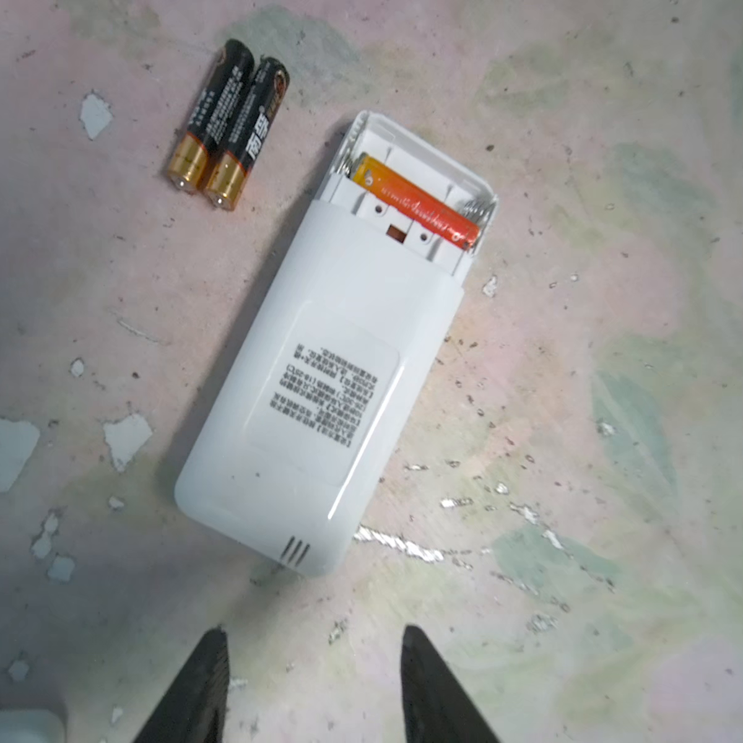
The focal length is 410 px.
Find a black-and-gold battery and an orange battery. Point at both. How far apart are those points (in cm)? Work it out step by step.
Black-and-gold battery: pixel (216, 106), depth ≈ 12.5 cm
Orange battery: pixel (394, 189), depth ≈ 12.8 cm
Offset across the image ≈ 5.8 cm
Depth offset = 12.8 - 12.5 = 0.3 cm
Straight-line distance = sqrt(offset across the image^2 + depth offset^2) = sqrt(5.8^2 + 0.3^2) = 5.8 cm
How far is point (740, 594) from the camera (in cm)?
15.3
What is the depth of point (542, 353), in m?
0.14
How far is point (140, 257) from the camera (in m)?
0.13
